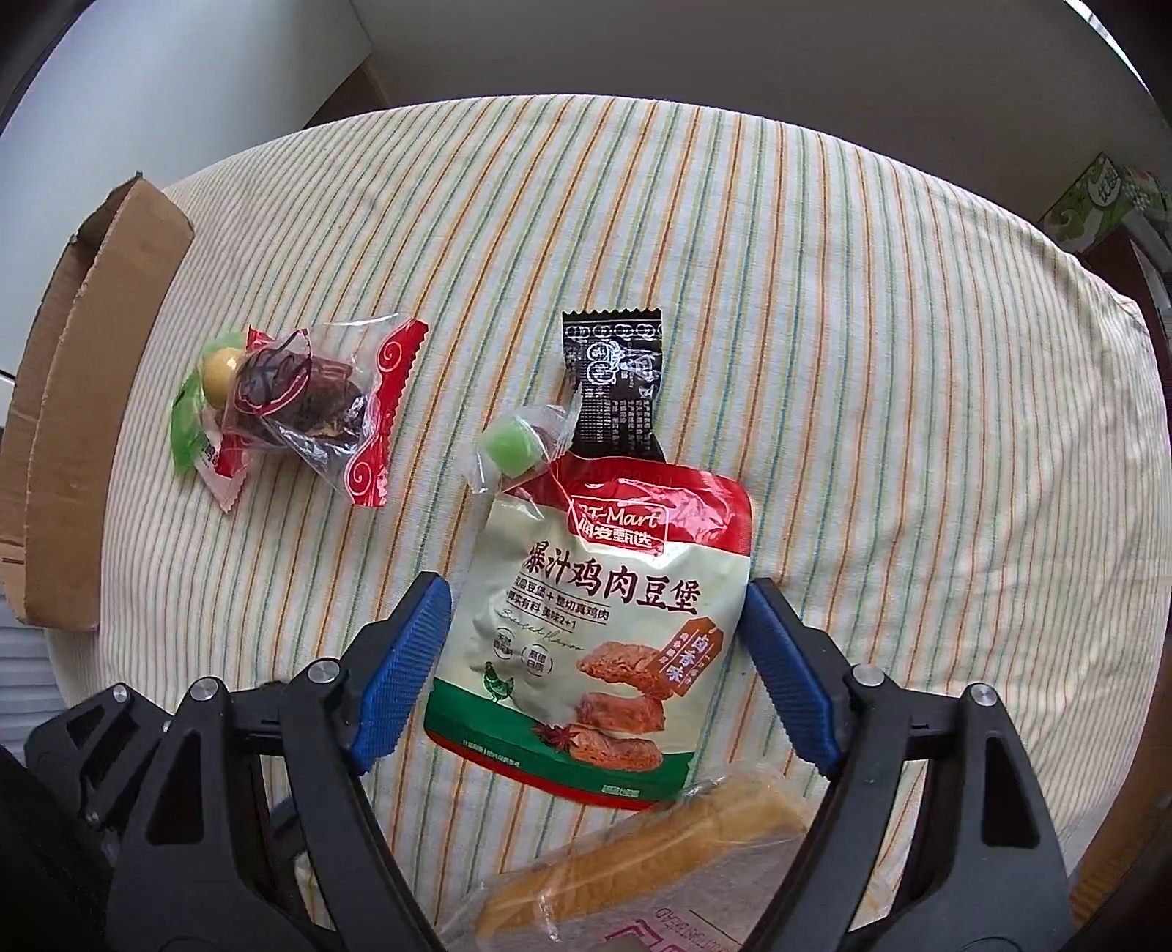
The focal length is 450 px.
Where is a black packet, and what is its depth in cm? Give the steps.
Location: (616, 381)
Edge pixels: (574, 387), (660, 385)
Span in the image = √((660 - 574)² + (387 - 385)²) = 86 px
Actual span ≈ 2.3 cm
Depth = focal length · actual span / span in the image = 450 · 2.3 / 86 = 12.0 cm
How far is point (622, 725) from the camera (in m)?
0.102
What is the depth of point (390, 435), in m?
0.131
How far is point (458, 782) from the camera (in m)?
0.106
